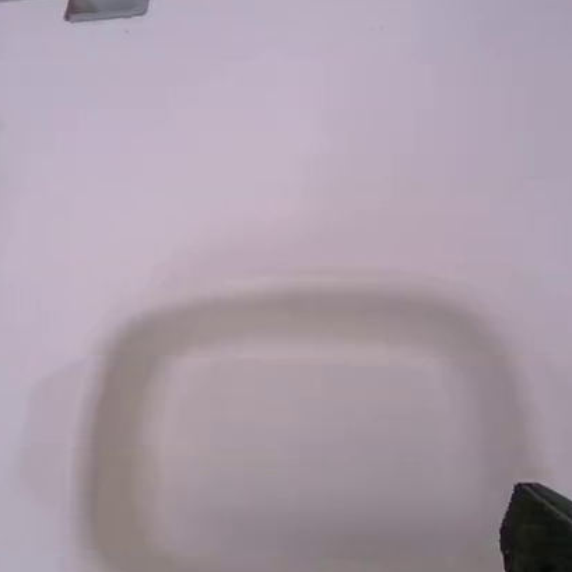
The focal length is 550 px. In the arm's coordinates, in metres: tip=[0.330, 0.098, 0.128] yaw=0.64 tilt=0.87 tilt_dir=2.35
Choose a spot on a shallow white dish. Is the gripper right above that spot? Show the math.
Shallow white dish: pixel (306, 438)
Going straight down, the gripper lands at: (311, 540)
Gap right in the picture: about 0.001 m
Gap up in the picture: about 0.044 m
Picture right, in the arm's axes = (cos(yaw), sin(yaw)) = (cos(0.64), sin(0.64)) = (0.802, 0.597)
Picture up, in the arm's axes = (-sin(yaw), cos(yaw)) = (-0.597, 0.802)
Move = gap right * picture right + gap up * picture up = 0.001 * (0.802, 0.597) + 0.044 * (-0.597, 0.802) = (-0.025, 0.036) m
Target = tip + move = (0.330, 0.098) + (-0.025, 0.036) = (0.305, 0.134) m
Length of the move = sqrt((-0.025)^2 + 0.036^2) = 0.044 m
Lined up (within 0.02 m)? 0.044 >= 0.02, so no
